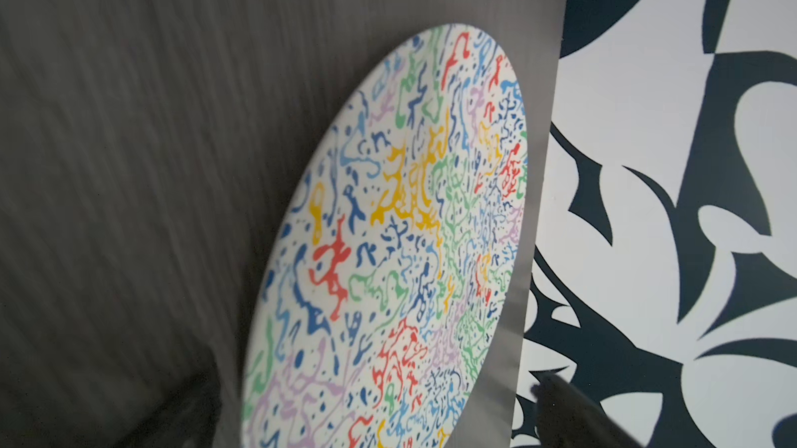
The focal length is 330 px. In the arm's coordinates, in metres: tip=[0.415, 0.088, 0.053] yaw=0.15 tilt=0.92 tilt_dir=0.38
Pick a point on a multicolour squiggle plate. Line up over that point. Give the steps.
Multicolour squiggle plate: at (381, 300)
Where the gripper would land: (294, 349)
Offset right in the picture ≈ 0.051 m
Offset up in the picture ≈ -0.007 m (measured in the arm's xy plane; from this camera angle, the point appears above the landing spot)
Picture right, in the arm's axes = (cos(yaw), sin(yaw)) = (cos(0.15), sin(0.15)) = (0.989, 0.149)
Picture up, in the arm's axes = (-sin(yaw), cos(yaw)) = (-0.149, 0.989)
Move = offset right × picture right + offset up × picture up = 0.051 × (0.989, 0.149) + (-0.007) × (-0.149, 0.989) = (0.051, 0.001) m
Goal = tip + move = (0.415, 0.088) + (0.051, 0.001) = (0.466, 0.089) m
Length of the move = √(0.051² + 0.001²) = 0.051 m
Lined up before the move (within 0.02 m)? 0.051 ≥ 0.02, so no
